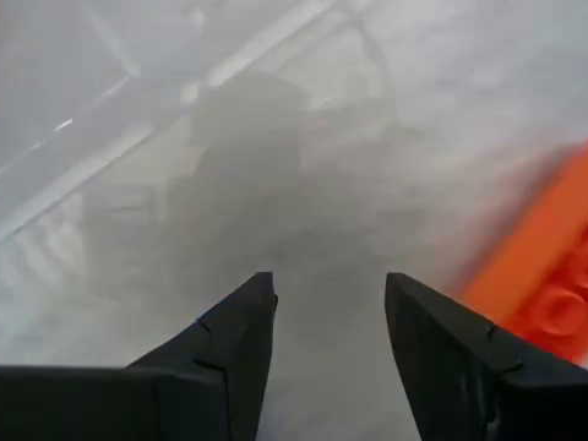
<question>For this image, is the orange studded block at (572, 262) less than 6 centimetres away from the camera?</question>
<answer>Nope.</answer>
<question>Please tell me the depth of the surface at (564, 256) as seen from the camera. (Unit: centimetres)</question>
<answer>11.0 centimetres.</answer>
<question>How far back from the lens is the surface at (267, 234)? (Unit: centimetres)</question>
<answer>11.9 centimetres.</answer>
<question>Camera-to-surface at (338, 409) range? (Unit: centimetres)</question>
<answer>13.5 centimetres.</answer>
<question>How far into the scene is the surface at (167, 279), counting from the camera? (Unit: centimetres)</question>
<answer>11.7 centimetres.</answer>
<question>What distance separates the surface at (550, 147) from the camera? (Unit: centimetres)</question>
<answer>12.5 centimetres.</answer>
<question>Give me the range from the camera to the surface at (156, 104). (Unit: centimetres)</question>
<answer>10.7 centimetres.</answer>
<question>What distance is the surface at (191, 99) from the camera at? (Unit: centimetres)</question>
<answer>10.8 centimetres.</answer>
